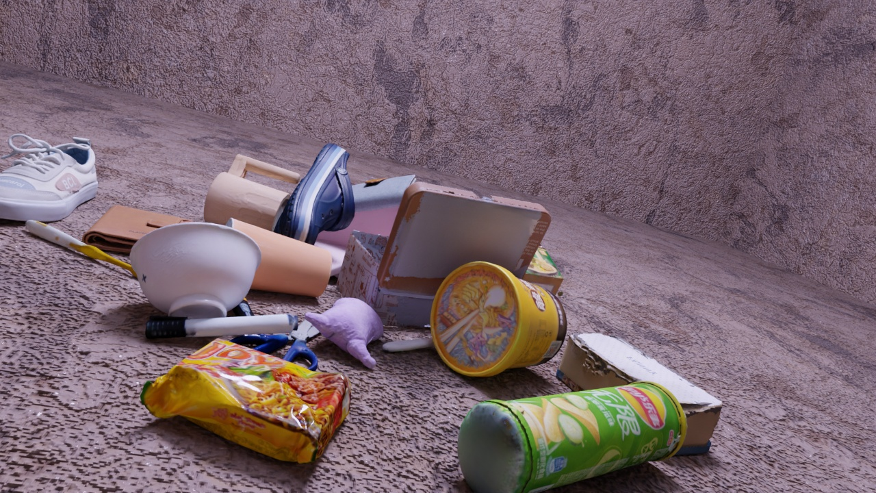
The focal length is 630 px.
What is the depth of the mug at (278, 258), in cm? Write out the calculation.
Edge pixels: (225, 224), (331, 260)
True size ~ 13.1 cm
Size in the image = sqrt((331 - 225)**2 + (260 - 224)**2) = 112 px
Distance from the camera = focal length * true size / size in the image = 630 * 13.1 / 112 = 73.7 cm
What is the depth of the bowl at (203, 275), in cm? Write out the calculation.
Edge pixels: (130, 260), (261, 260)
True size ~ 12.2 cm
Size in the image = 261 - 130 = 131 px
Distance from the camera = focal length * true size / size in the image = 630 * 12.2 / 131 = 58.7 cm
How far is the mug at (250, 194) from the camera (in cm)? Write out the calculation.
Edge pixels: (211, 184), (282, 207)
True size ~ 11.3 cm
Size in the image = sqrt((282 - 211)**2 + (207 - 184)**2) = 75 px
Distance from the camera = focal length * true size / size in the image = 630 * 11.3 / 75 = 94.9 cm
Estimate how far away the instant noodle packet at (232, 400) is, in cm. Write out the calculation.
Edge pixels: (145, 382), (333, 435)
True size ~ 14.4 cm
Size in the image = sqrt((333 - 145)**2 + (435 - 382)**2) = 195 px
Distance from the camera = focal length * true size / size in the image = 630 * 14.4 / 195 = 46.5 cm
